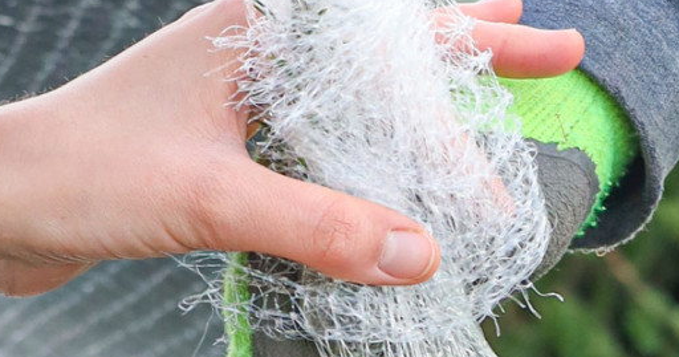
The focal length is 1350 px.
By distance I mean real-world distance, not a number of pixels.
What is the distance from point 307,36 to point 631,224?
16.7 inches

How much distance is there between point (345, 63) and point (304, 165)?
0.27 feet

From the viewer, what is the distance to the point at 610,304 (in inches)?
148

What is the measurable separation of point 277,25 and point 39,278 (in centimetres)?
29

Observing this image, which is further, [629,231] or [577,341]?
[577,341]

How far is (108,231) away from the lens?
36.4 inches

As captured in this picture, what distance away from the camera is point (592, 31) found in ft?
3.63

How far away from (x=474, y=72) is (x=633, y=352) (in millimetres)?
3037

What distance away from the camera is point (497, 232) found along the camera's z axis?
38.2 inches

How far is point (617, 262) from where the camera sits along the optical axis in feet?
12.3

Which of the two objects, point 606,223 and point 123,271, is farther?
point 123,271

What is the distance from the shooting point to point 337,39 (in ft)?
2.94

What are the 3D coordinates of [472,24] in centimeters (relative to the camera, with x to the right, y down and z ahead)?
(10, -12, 102)

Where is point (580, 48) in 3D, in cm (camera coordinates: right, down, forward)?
(19, -10, 104)

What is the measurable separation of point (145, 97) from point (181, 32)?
0.05m

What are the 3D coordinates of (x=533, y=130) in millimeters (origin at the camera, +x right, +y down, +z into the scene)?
(155, -38, 1068)

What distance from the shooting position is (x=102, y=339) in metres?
1.90

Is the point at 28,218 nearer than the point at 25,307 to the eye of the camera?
Yes

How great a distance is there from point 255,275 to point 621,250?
2.95 meters

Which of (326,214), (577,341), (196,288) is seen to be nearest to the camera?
(326,214)

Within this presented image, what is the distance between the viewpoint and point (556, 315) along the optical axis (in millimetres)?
3620

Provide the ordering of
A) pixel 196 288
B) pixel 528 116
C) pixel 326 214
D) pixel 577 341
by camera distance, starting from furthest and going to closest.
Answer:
pixel 577 341
pixel 196 288
pixel 528 116
pixel 326 214

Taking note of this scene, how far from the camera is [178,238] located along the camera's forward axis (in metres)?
0.92
